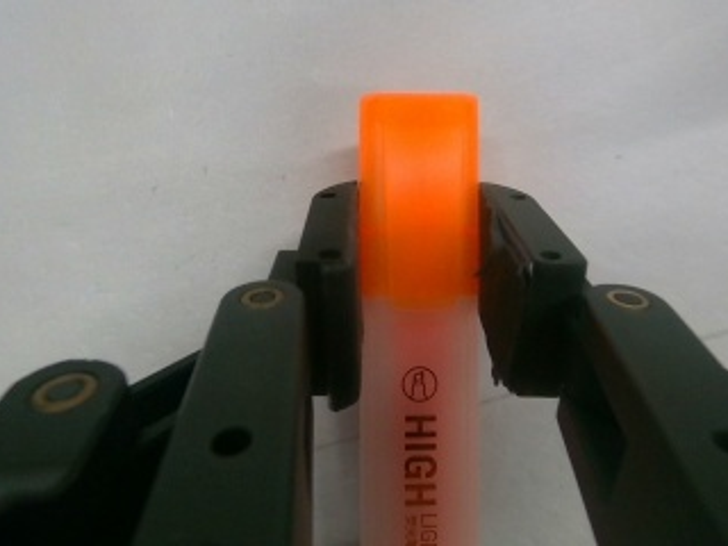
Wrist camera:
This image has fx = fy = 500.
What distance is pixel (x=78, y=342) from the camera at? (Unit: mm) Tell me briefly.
Around 115 mm.
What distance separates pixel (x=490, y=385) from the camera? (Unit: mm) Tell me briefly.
Maybe 117 mm.
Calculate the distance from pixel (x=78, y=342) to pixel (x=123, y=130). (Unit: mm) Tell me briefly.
About 50 mm, straight-line.
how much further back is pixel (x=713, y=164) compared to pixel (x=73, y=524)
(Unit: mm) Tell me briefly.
67 mm, approximately.
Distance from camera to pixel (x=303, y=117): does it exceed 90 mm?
Yep
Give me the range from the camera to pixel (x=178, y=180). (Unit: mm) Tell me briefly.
Depth: 116 mm.
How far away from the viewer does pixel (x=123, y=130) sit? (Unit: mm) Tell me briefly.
Its depth is about 116 mm.
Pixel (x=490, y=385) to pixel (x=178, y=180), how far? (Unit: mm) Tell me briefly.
Close to 88 mm.
